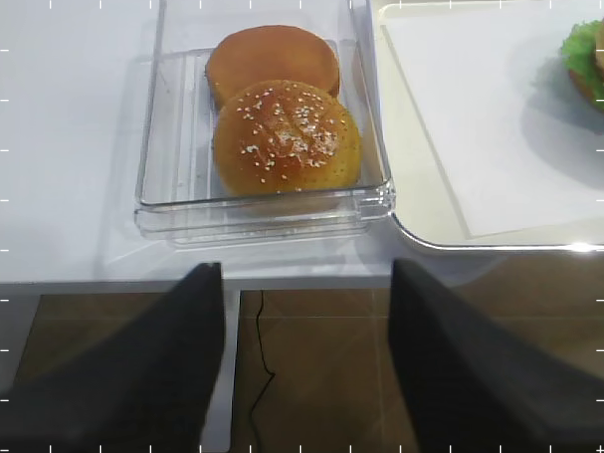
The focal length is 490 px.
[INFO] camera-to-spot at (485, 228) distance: 11.4 inches
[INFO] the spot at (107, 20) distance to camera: 15.8 inches
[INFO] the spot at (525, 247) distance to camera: 10.1 inches
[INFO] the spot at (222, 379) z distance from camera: 40.4 inches
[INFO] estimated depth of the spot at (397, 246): 11.3 inches
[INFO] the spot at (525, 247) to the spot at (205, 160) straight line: 7.9 inches
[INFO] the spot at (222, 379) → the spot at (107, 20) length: 31.2 inches
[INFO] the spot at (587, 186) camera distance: 11.9 inches
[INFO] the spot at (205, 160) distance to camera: 12.7 inches
